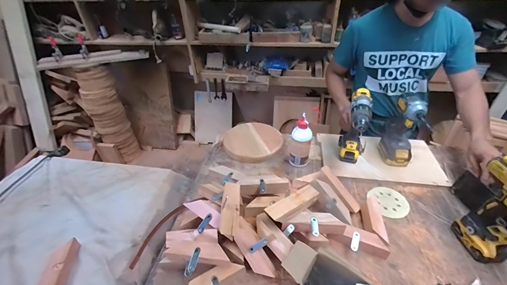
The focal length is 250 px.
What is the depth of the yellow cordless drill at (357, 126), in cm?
85.3
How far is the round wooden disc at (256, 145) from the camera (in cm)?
103.2
